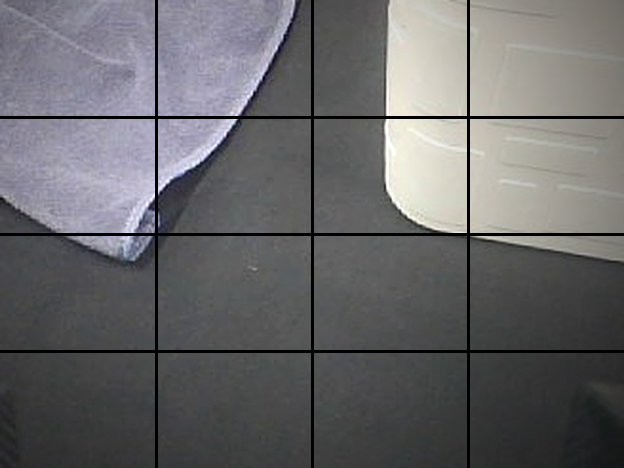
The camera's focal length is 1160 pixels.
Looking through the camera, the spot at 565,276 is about 361mm away.
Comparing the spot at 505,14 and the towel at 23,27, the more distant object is the towel at 23,27.
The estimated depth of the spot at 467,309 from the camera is 352mm.
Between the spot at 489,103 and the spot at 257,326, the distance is 97mm.
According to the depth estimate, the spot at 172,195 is 375mm from the camera.
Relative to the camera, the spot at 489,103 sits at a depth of 303mm.
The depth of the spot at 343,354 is 339mm.
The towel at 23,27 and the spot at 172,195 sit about 99mm from each other.
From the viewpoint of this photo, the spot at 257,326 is 344mm away.
